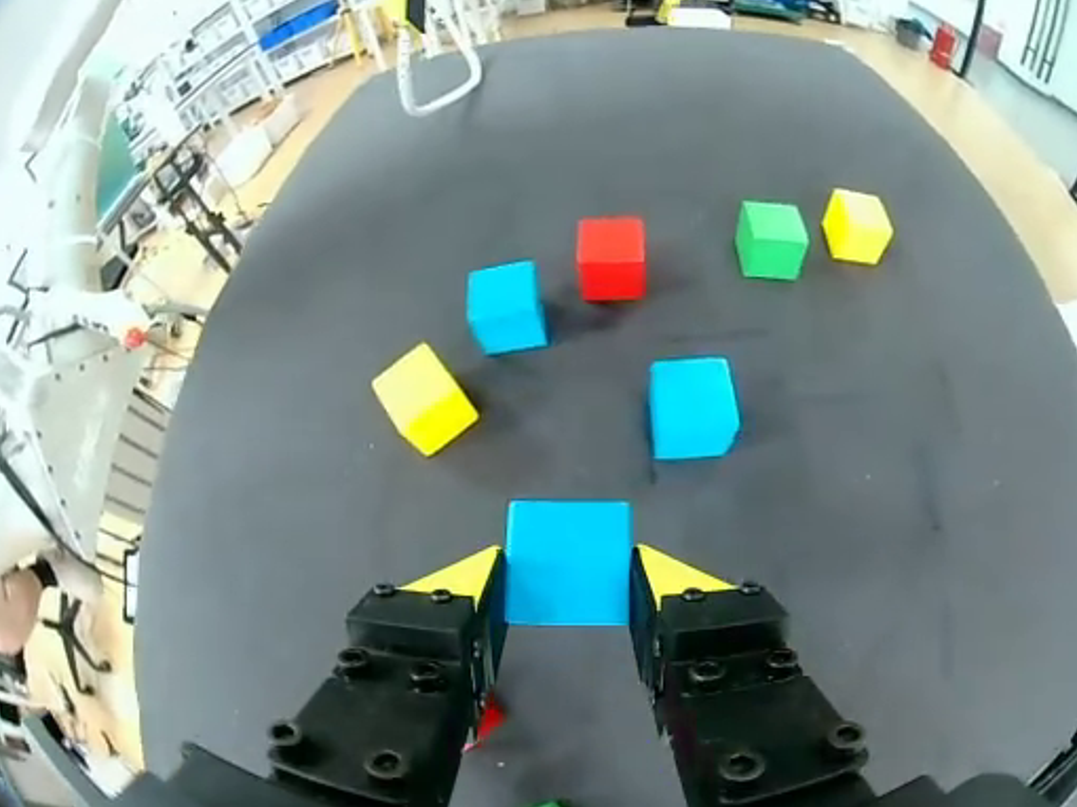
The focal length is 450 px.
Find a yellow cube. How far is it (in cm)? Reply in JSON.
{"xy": [427, 404], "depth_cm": 17.0}
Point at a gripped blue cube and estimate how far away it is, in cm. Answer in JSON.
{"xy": [567, 548], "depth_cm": 9.6}
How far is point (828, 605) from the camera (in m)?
0.143
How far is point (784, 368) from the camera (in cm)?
19.4
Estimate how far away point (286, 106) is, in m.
2.112
